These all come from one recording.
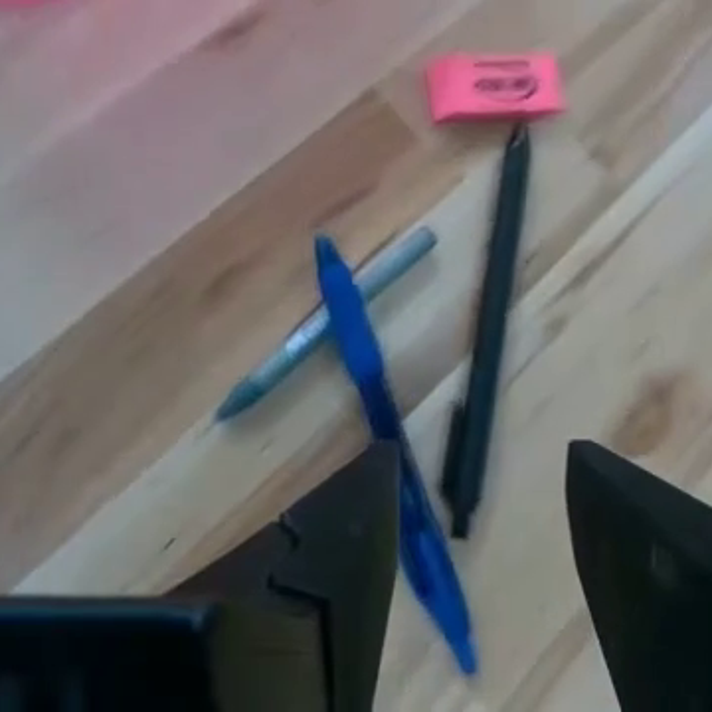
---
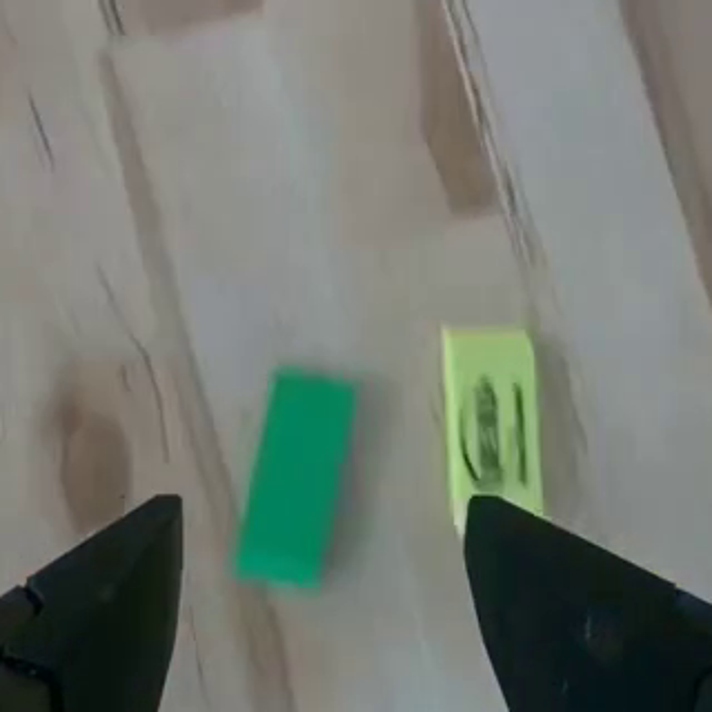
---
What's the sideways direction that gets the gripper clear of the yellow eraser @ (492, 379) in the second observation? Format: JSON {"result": "left"}
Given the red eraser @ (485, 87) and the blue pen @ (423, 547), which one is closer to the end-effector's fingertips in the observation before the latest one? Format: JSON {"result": "blue pen"}
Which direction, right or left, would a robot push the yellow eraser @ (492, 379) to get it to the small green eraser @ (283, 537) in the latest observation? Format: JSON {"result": "left"}
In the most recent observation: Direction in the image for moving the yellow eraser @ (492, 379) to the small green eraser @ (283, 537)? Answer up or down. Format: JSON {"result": "down"}
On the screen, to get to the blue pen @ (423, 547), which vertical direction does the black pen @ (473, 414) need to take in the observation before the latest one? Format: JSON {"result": "down"}
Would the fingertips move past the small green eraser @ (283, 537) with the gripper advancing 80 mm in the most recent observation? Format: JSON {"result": true}
